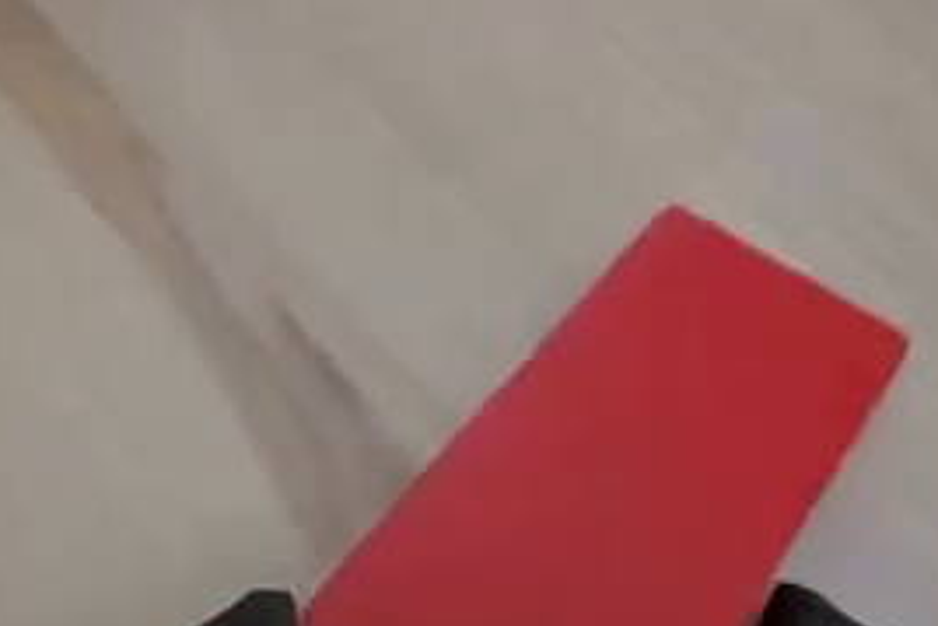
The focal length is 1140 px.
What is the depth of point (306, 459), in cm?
11.6
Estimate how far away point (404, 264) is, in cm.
12.1
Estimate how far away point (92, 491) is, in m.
0.12
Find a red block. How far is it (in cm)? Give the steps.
Position in the image: (547, 592)
Edge pixels: (492, 403), (760, 599)
Apparent size = √((760 − 492)² + (599 − 403)²) = 332 px
True size ≈ 2.8 cm
Distance from the camera = focal length × true size / apparent size = 1140 × 2.8 / 332 = 9.6 cm
